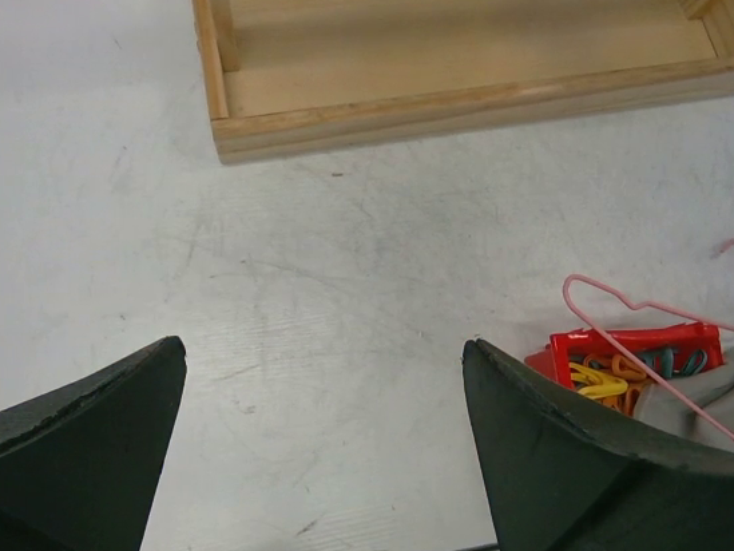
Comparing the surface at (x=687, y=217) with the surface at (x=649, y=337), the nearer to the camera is the surface at (x=649, y=337).
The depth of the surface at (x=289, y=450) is 0.43 m.
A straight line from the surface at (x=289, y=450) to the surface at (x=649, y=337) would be 0.30 m long.
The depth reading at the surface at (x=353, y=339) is 0.46 m.
